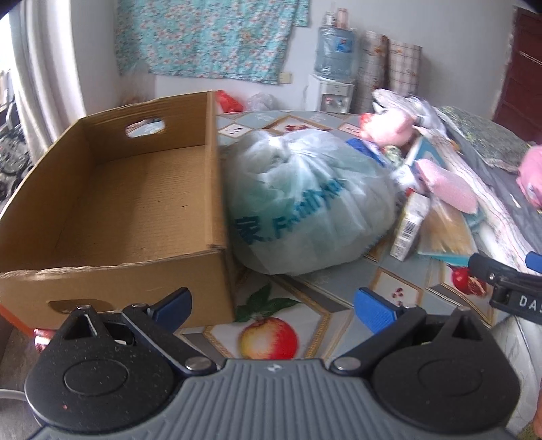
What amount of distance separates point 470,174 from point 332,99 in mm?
1474

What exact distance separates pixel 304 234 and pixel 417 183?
0.665ft

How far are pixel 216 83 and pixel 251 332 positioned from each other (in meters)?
1.875

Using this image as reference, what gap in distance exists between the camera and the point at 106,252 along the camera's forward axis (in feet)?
0.967

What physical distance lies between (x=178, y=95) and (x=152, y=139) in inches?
4.09

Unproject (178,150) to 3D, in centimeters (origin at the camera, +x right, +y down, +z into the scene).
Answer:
(-19.3, -16.7, 46.9)

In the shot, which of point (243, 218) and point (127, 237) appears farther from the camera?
point (127, 237)

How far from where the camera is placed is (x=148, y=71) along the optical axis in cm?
142.4

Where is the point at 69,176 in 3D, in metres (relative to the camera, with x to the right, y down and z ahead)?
(-0.367, -0.102, 0.337)

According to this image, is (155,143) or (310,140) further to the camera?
(155,143)

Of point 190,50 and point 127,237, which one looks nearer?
point 127,237

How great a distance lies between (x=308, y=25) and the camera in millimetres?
1364

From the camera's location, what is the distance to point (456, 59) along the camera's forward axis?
1.472m

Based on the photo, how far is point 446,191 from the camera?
0.301 m

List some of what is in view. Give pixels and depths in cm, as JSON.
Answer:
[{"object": "tied plastic bag", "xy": [305, 210], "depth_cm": 25.1}, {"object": "fruit-print table", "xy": [305, 294], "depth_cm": 27.4}, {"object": "cardboard box", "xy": [119, 203], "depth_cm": 36.1}]

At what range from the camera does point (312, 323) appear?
250 mm

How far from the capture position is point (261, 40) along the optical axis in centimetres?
141.8

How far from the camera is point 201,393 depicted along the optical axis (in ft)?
0.158
